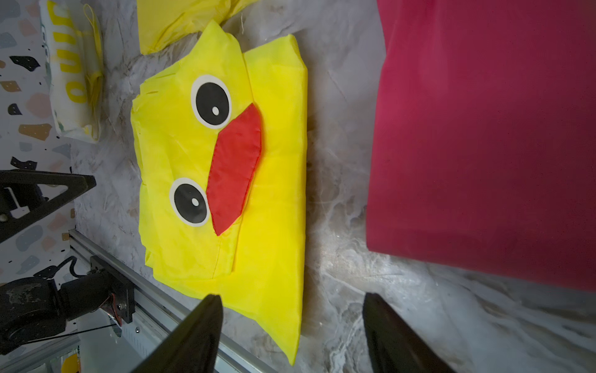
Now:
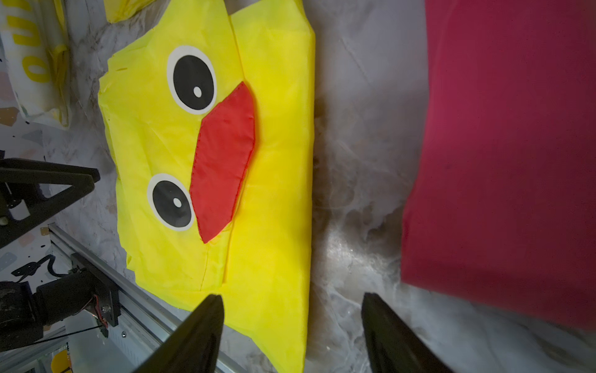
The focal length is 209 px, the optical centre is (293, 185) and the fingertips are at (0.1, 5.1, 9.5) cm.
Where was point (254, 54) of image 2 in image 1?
[261, 83]
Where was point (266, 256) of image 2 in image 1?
[269, 245]
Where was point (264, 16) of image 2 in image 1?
[269, 54]
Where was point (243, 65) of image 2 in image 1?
[253, 90]
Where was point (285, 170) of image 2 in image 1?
[284, 171]
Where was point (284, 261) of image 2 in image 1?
[283, 249]
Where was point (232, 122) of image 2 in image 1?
[243, 135]
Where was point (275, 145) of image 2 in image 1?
[277, 152]
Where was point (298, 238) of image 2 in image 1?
[294, 228]
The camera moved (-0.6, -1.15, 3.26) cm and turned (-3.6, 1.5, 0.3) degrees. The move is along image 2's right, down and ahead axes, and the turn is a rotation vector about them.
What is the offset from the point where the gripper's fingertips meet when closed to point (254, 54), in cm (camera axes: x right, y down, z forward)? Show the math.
Same point in image 1: (261, 83)
Lens distortion: small
With the camera's turn undone = (261, 83) rotated by (3.6, -1.5, -0.3) degrees = (254, 66)
Disparity in y = 66 - 54 = 12 px
Pixels from centre = 66 - 185 = -119 px
Depth = (focal length * move down - pixels from centre * move ahead) / disparity = (209 * (-1.15) - (-119) * 3.26) / 12 = (-240.35 - (-387.94)) / 12 = 147.59 / 12 = 12.3 cm
Right of the camera: about -2.3 cm
Down from the camera: about -7.2 cm
From the fingertips = (right, down, depth) - fingertips = (-2.3, -7.2, 12.3) - (0.1, 5.1, 9.5) = (-2.4, -12.3, 2.8) cm
Would closing now pinch that exact spot? no
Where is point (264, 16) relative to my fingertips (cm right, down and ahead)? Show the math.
Same point in image 1: (269, 54)
Lens distortion: small
With the camera's turn undone = (269, 54) rotated by (3.6, -1.5, -0.3) degrees = (262, 35)
Disparity in y = 35 - 16 = 19 px
Pixels from centre = 35 - 185 = -150 px
Depth = (focal length * move down - pixels from centre * move ahead) / disparity = (209 * (-1.15) - (-150) * 3.26) / 19 = (-240.35 - (-489)) / 19 = 248.65 / 19 = 13.1 cm
Right of the camera: about -1.8 cm
Down from the camera: about -9.9 cm
From the fingertips = (right, down, depth) - fingertips = (-1.8, -9.9, 13.1) - (0.1, 5.1, 9.5) = (-1.9, -15.0, 3.6) cm
Would closing now pinch that exact spot? no
